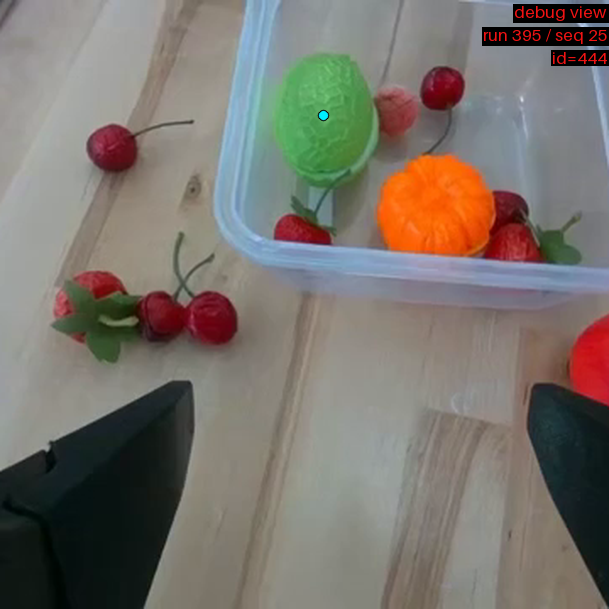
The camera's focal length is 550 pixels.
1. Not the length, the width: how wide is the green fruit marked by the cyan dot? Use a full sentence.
The real width of the green fruit marked by the cyan dot is roughly 0.047 m.
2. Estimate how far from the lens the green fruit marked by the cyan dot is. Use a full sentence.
From where the picture was taken, the green fruit marked by the cyan dot is about 0.240 m away.
